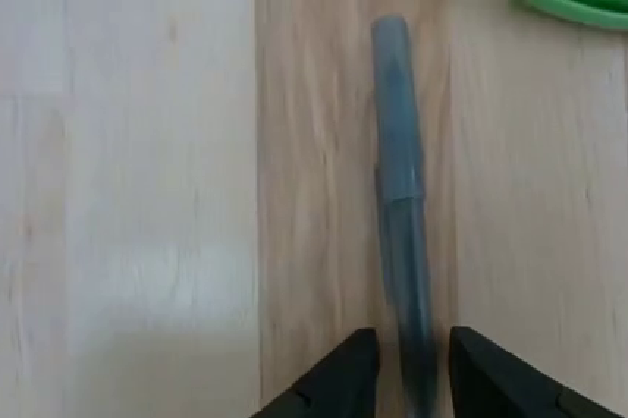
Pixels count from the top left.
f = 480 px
In the end effector's frame, the grey pen located at (401,192)'s up/down displacement from the approach line is 3.7 cm up.
The left/right displacement of the grey pen located at (401,192) relative to the tool tip is 0.4 cm to the left.
